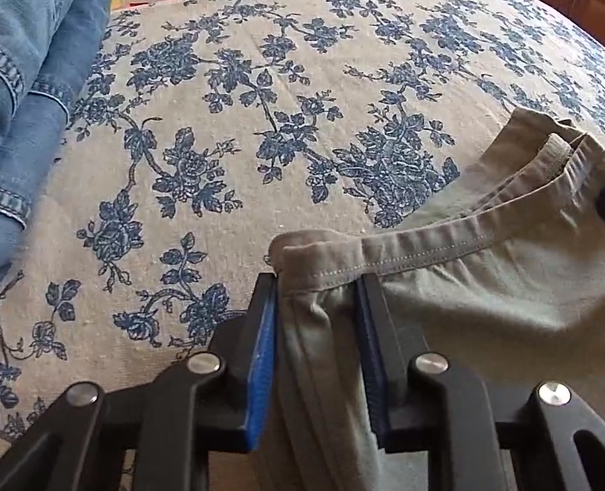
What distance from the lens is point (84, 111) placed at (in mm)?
205

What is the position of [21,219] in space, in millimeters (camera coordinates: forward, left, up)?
(143, 120, 6)

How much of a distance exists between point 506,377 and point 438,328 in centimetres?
3.3

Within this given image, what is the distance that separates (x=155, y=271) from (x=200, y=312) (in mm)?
26

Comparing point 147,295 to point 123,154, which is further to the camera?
point 123,154

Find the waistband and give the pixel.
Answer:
[390,255]

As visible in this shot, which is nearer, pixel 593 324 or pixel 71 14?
pixel 593 324

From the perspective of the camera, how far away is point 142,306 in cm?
14.5

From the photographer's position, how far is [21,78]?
4.98 inches

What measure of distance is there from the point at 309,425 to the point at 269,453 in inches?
0.76

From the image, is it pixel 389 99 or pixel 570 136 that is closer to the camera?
pixel 570 136

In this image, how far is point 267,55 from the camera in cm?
24.6

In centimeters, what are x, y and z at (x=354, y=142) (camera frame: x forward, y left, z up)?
(20.2, -2.7, 5.3)

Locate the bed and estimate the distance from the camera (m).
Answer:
(297, 86), 0.227 m

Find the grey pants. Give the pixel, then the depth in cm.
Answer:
(509,304), 13.4 cm

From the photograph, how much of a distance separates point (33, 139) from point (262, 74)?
0.460 ft

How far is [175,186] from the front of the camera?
7.01 inches

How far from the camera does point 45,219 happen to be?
0.161 metres

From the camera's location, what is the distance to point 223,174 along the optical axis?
18.5 cm

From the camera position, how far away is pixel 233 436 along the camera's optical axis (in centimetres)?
6.8
